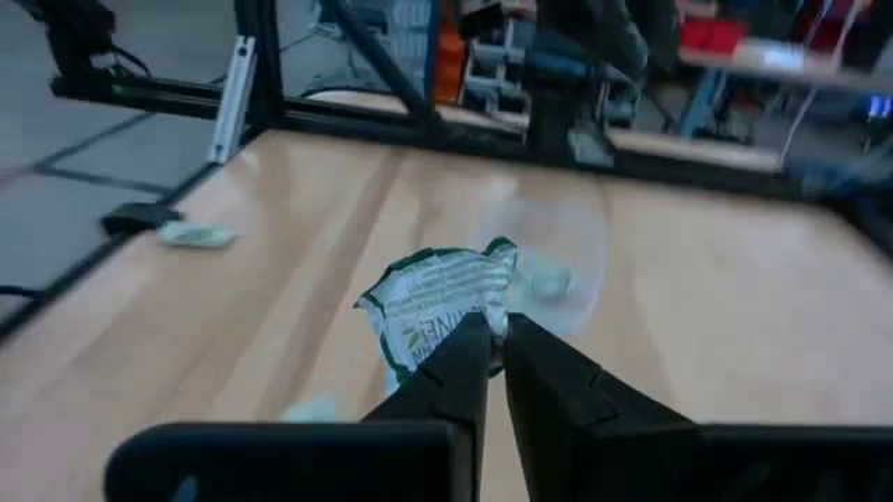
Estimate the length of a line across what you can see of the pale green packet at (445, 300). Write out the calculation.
Physical size ~ 3.9 cm
Edges: (377, 333), (514, 268)
Size in the image = sqrt((514 - 377)**2 + (333 - 268)**2) = 152 px
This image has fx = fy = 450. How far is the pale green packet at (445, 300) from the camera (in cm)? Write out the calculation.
Depth = focal length * physical size / size in the image = 450 * 3.9 / 152 = 11.5 cm
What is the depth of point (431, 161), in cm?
55.0
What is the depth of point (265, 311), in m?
0.316
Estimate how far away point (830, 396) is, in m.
0.314
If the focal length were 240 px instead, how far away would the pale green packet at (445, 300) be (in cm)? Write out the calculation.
Depth = focal length * physical size / size in the image = 240 * 3.9 / 152 = 6.2 cm
